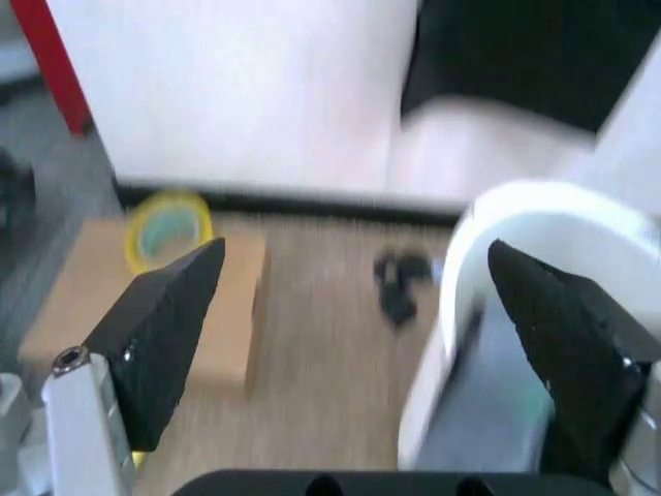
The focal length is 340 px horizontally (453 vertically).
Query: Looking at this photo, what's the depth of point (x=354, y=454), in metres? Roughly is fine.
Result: 0.46 metres.
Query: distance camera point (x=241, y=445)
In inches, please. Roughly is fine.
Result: 18 inches.
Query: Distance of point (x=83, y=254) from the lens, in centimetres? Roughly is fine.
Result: 50 centimetres.
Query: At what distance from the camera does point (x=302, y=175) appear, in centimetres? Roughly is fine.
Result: 58 centimetres.
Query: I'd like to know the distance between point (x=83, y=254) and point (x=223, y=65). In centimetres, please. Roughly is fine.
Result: 30 centimetres.
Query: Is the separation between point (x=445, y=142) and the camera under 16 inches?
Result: No.
